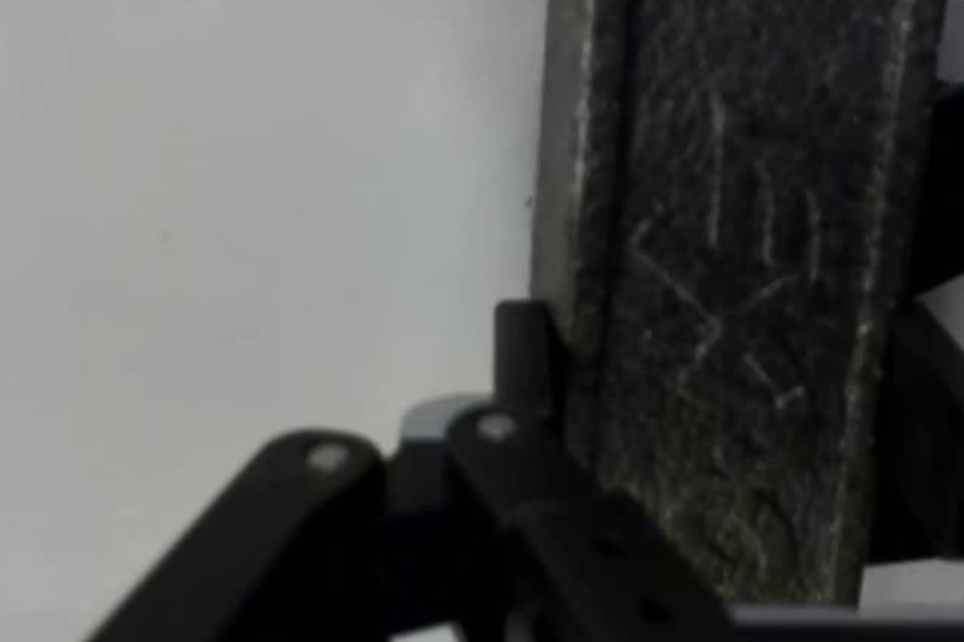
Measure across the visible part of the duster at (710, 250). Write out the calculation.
Real size ≈ 5.6 cm
Endpoints: (532, 235), (908, 268)
Apparent size = √((908 - 532)² + (268 - 235)²) = 377 px
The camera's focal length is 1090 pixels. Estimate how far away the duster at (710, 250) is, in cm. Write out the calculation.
Distance = focal length × real size / apparent size = 1090 × 5.6 / 377 = 16.2 cm
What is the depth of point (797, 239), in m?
0.158
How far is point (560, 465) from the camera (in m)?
0.116
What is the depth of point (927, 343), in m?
0.148
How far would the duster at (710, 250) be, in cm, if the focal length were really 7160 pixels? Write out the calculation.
Distance = focal length × real size / apparent size = 7160 × 5.6 / 377 = 106.4 cm
